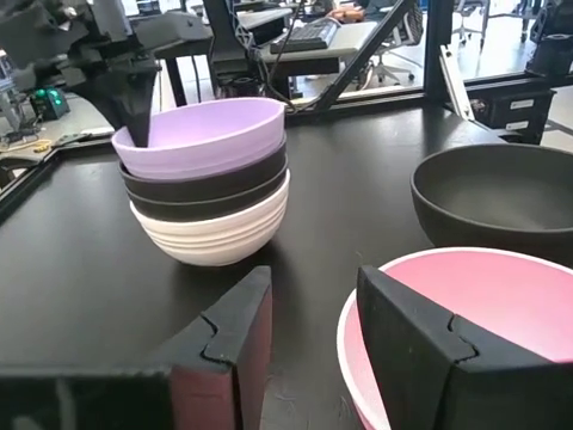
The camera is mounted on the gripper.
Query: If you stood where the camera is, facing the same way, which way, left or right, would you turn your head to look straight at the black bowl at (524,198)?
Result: right
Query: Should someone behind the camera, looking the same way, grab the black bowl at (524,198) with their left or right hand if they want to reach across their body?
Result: left
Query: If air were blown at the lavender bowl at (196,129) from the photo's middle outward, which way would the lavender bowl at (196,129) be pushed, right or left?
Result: left
